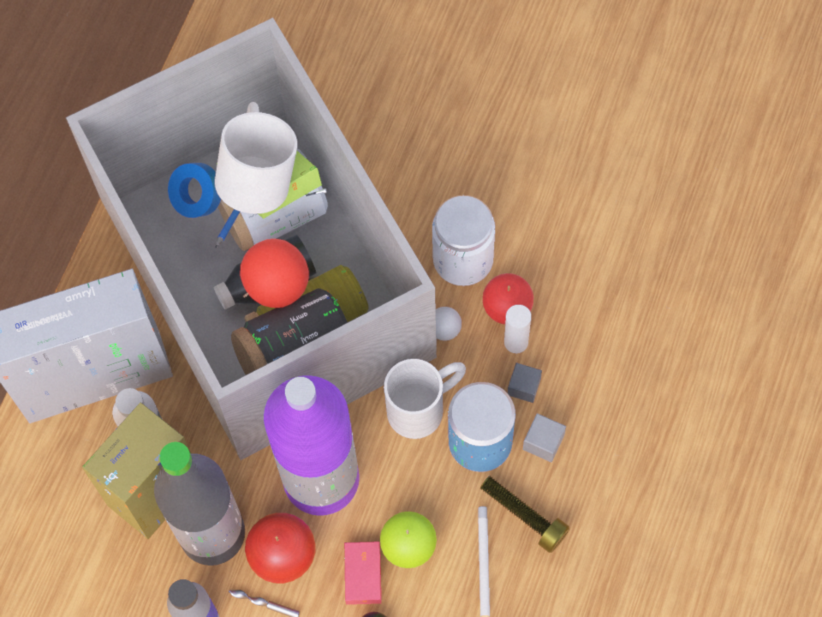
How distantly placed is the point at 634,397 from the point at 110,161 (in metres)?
0.68

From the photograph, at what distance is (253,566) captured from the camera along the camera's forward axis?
201.0 cm

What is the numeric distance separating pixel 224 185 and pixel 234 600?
1.529 feet

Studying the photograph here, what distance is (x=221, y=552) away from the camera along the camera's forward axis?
202.1cm

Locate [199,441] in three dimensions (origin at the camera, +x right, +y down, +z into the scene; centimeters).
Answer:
(-24.7, 15.5, 211.6)

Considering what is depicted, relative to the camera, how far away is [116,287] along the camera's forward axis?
1.98 m

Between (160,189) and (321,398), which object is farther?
(160,189)

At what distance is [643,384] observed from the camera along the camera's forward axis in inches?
83.87

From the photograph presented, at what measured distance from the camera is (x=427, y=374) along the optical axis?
2079 millimetres

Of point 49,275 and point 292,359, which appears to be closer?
point 292,359

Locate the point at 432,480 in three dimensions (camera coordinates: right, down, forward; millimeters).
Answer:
(25, 198, 2093)

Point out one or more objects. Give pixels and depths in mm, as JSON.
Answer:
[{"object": "box", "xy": [133, 468], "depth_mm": 1939}, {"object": "block", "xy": [544, 438], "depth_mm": 2070}]

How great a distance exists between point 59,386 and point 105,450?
0.15m

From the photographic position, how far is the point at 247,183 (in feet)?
6.55

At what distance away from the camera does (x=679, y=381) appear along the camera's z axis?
213.0 centimetres

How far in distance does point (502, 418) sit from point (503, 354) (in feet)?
0.52

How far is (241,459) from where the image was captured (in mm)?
2105

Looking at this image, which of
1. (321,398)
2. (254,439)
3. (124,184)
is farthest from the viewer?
(124,184)
